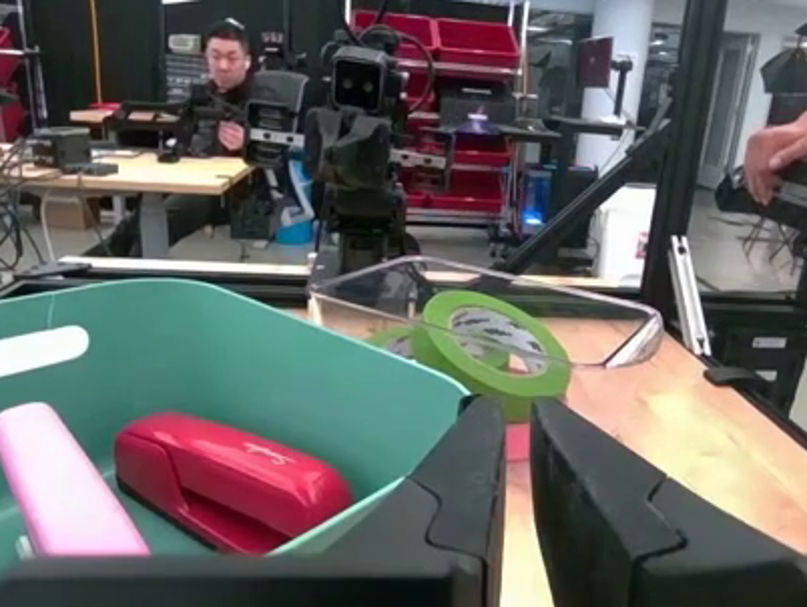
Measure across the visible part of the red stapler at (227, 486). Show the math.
Actual size ≈ 6.1 cm
Edges: (209, 543), (246, 432)
Size in pixels = √((246 − 209)² + (543 − 432)²) = 117 px
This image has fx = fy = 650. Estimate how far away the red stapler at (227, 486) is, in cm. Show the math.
Distance from the camera = focal length × actual size ÷ size in pixels = 650 × 6.1 ÷ 117 = 33.9 cm
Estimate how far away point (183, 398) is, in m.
0.422
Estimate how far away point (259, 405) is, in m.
0.392
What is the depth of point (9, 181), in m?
1.873
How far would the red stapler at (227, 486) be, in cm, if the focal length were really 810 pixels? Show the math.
Distance from the camera = focal length × actual size ÷ size in pixels = 810 × 6.1 ÷ 117 = 42.2 cm
